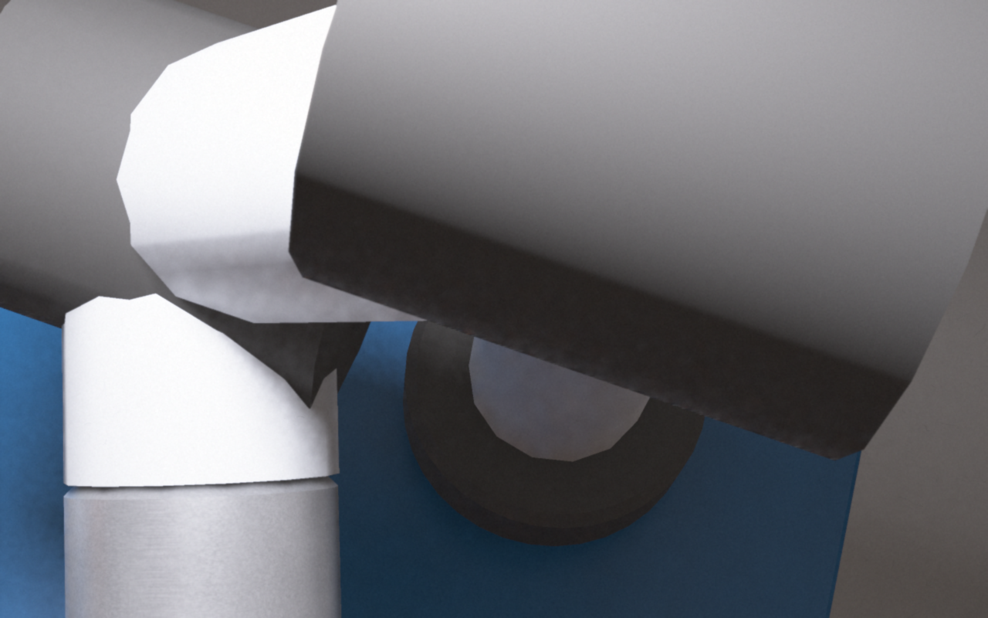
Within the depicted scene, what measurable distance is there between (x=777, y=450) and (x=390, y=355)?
0.506ft

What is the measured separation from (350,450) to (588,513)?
97 mm

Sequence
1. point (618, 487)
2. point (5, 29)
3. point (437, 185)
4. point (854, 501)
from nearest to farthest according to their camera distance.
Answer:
point (437, 185) < point (5, 29) < point (618, 487) < point (854, 501)

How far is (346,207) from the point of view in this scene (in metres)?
0.221

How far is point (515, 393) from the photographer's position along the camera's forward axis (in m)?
0.499

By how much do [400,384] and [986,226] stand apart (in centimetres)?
117.2

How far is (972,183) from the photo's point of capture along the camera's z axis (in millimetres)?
204

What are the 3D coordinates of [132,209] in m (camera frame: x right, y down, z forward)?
(-0.079, -0.022, 0.332)

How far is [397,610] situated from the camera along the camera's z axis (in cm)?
55.4

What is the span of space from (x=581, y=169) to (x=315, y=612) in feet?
0.581

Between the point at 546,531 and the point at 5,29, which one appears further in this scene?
the point at 546,531

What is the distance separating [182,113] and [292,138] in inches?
1.94

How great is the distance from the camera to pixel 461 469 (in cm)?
54.0

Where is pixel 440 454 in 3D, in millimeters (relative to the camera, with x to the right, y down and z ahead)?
(-19, 52, 542)

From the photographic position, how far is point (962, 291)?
5.184ft

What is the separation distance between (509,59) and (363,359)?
1.277 ft

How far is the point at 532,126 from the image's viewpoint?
0.208 meters

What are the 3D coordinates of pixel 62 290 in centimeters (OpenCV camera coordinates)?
(-9.9, -0.4, 34.8)

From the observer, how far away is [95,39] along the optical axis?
34.2 cm

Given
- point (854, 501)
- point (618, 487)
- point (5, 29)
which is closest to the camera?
point (5, 29)

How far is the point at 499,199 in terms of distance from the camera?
0.702 ft

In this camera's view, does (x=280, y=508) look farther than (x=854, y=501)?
No
